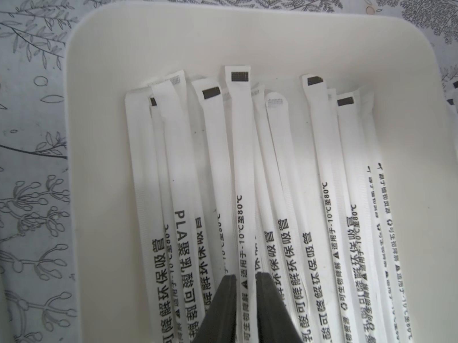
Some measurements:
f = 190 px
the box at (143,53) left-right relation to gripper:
left
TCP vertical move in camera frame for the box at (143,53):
up
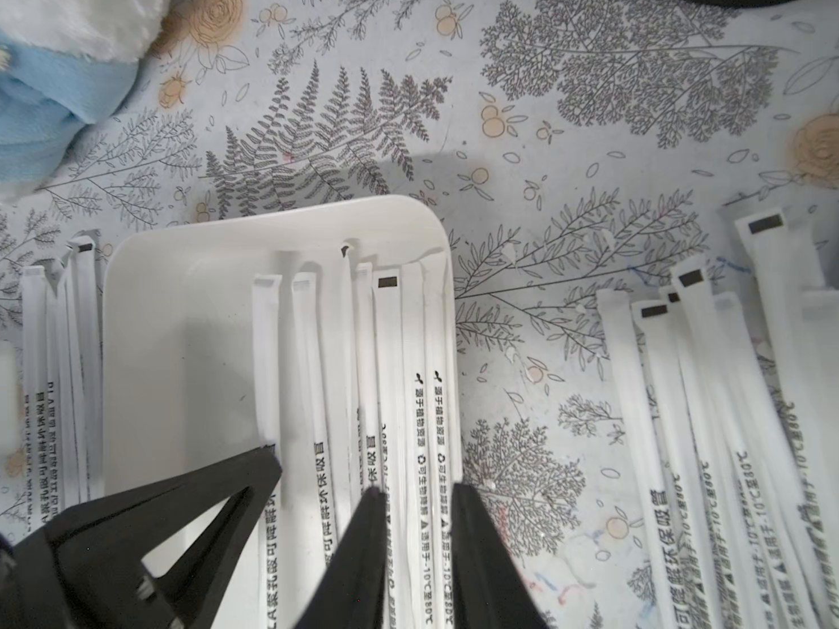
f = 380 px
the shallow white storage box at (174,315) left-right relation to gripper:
left
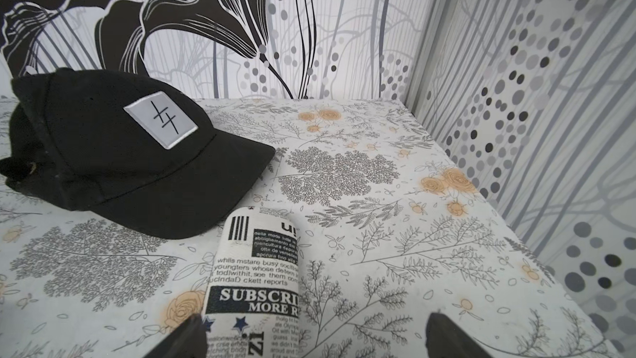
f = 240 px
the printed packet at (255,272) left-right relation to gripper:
left
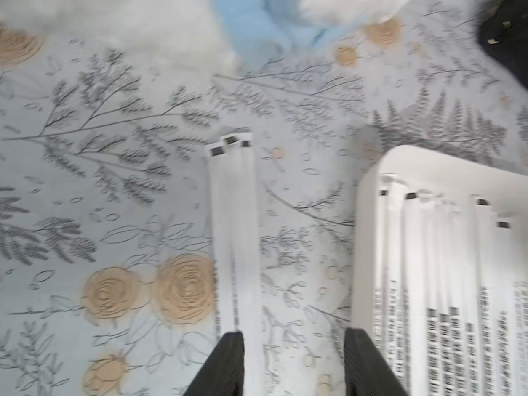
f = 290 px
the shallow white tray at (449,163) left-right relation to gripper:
right
